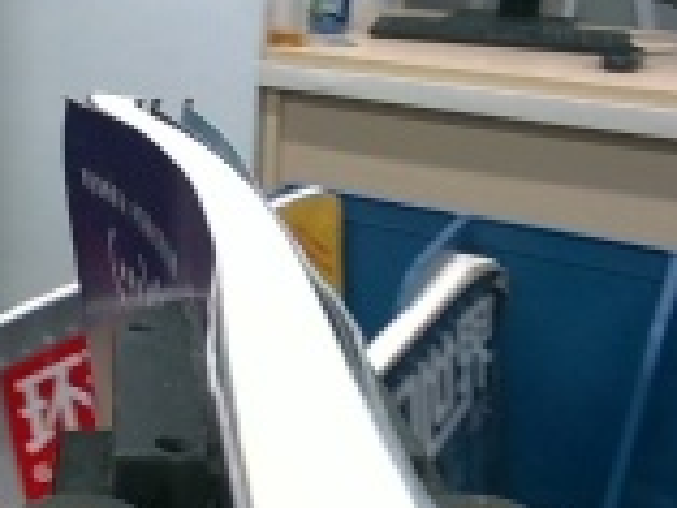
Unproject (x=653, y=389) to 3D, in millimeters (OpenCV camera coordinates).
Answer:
(125, 56, 412)

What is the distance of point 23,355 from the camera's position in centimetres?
28.9

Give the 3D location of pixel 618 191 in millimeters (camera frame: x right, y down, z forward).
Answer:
(396, -87, 1486)

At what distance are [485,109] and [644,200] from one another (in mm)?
261

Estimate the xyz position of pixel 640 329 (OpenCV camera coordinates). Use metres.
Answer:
(0.118, 0.031, 0.408)

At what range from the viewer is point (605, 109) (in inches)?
56.08

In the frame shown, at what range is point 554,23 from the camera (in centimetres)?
180.6

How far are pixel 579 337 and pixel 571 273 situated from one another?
2.8cm

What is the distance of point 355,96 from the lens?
155.9cm

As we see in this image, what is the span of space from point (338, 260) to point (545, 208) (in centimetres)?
113.7

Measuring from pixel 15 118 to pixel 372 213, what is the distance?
1524 millimetres

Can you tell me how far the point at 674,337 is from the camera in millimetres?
403

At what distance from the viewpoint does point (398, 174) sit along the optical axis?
1.59 metres

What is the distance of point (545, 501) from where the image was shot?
44.4 cm

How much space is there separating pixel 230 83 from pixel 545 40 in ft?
1.73

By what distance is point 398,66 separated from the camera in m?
1.54

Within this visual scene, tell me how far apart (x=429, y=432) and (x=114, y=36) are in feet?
4.76

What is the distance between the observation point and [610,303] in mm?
408
